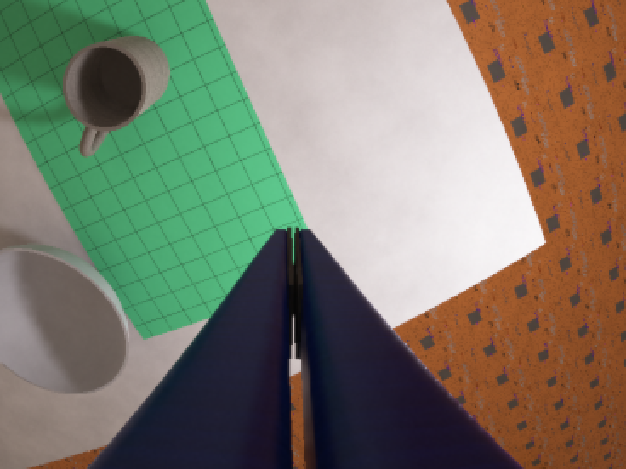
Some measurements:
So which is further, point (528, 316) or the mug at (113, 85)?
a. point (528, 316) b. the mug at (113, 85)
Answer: a. point (528, 316)
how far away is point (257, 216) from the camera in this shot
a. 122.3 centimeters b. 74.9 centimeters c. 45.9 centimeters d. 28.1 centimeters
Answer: c. 45.9 centimeters
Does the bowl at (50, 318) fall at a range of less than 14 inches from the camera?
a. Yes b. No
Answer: b. No
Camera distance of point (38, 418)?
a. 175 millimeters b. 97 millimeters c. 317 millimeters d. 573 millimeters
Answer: d. 573 millimeters
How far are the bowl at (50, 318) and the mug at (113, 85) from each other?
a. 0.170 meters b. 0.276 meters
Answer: b. 0.276 meters
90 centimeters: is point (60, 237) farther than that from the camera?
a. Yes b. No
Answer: b. No
